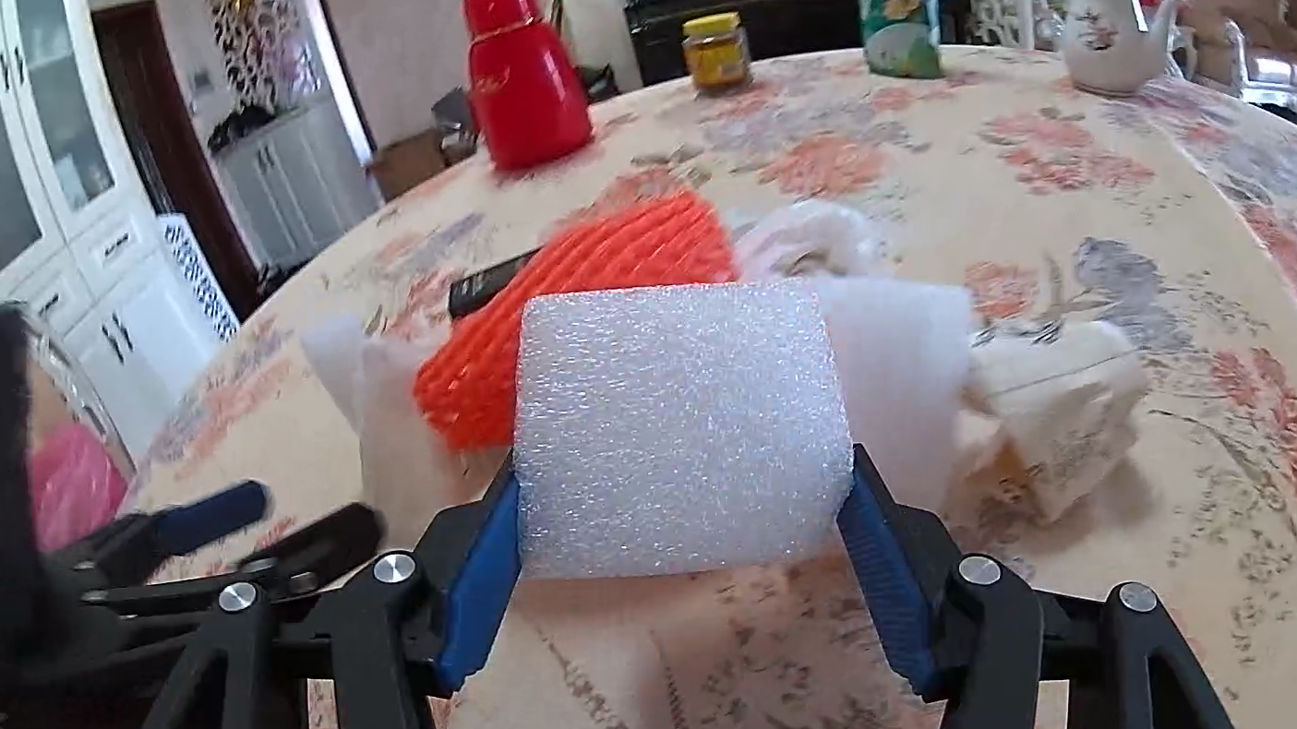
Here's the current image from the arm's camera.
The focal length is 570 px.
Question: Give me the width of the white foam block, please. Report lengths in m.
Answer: Probably around 0.070 metres.

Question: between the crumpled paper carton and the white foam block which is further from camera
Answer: The crumpled paper carton is further away.

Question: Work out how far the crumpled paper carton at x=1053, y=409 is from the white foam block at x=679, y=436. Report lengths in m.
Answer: That's roughly 0.117 metres.

